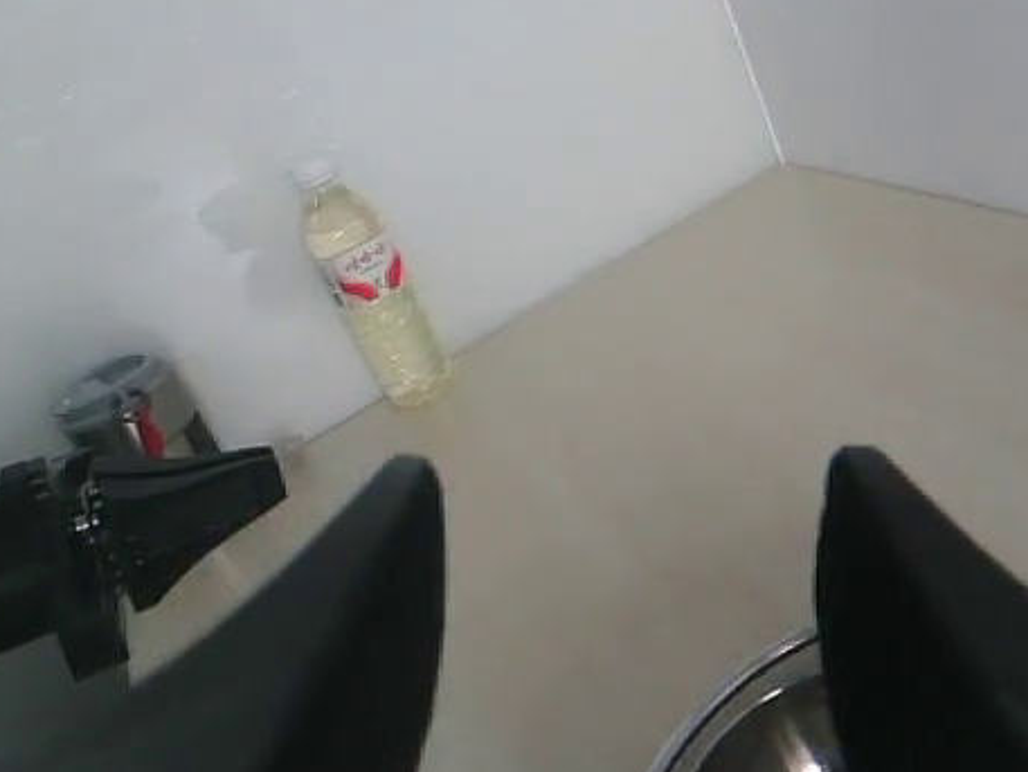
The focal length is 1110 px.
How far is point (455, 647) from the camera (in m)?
0.648
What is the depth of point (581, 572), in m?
0.670
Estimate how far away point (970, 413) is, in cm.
67.7
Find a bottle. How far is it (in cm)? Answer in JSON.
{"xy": [347, 235], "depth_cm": 88.2}
